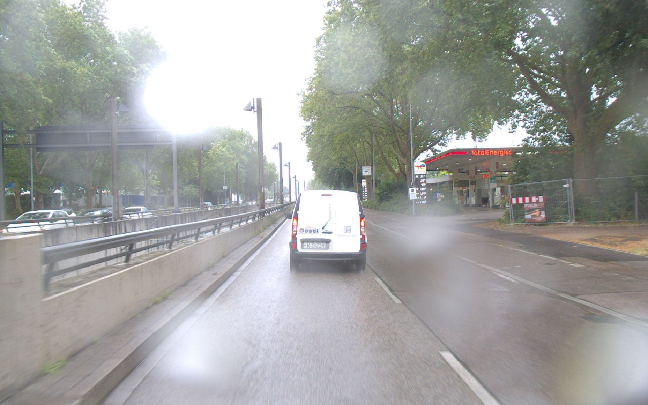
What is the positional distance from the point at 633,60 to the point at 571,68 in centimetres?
665

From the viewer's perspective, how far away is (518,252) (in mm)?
16347

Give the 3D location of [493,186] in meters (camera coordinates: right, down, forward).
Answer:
(17.73, -1.64, 58.70)

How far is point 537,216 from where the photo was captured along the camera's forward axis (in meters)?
26.0

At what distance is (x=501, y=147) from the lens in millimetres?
55087

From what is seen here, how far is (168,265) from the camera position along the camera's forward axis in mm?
8494

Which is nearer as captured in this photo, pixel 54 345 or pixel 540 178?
pixel 54 345

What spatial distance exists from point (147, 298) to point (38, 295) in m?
3.04

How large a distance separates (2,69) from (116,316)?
34.8 metres

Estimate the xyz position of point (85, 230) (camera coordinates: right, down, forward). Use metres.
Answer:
(-10.66, 1.21, 25.26)

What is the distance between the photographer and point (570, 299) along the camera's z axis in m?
9.53

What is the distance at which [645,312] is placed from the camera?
8093mm

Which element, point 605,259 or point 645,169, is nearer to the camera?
point 605,259

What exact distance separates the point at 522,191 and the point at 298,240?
1996cm

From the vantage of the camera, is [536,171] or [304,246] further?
[536,171]

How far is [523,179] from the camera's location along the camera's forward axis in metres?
28.9

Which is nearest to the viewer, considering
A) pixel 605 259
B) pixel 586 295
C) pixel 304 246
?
pixel 586 295

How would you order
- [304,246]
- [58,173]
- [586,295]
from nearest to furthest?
[586,295] → [304,246] → [58,173]

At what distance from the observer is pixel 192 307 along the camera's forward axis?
7.79 metres

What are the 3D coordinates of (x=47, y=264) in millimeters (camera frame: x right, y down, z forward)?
(-2184, 467, 4465)

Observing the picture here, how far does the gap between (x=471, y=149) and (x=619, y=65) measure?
120ft

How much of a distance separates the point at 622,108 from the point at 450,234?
995 cm

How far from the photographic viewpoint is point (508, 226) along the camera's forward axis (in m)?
27.4
